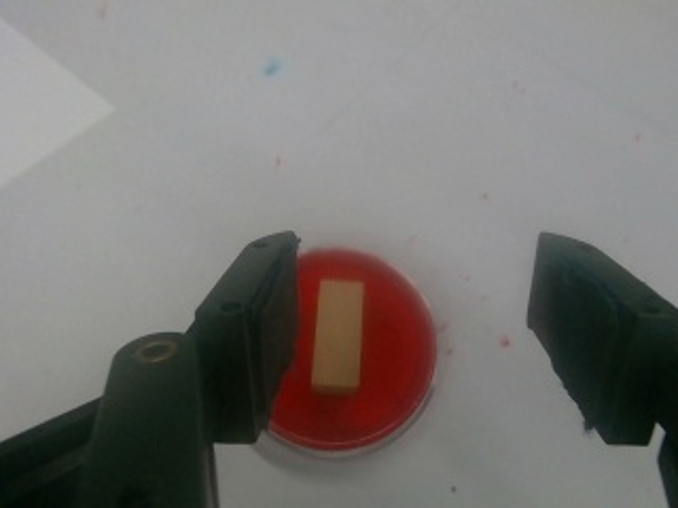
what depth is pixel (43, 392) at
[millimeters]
173 millimeters

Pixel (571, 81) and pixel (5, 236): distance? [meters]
0.297 meters

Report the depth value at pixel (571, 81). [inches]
10.4 inches

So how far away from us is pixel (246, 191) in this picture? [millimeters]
214 millimeters

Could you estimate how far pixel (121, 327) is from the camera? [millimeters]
185 millimeters

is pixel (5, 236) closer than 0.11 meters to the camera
no

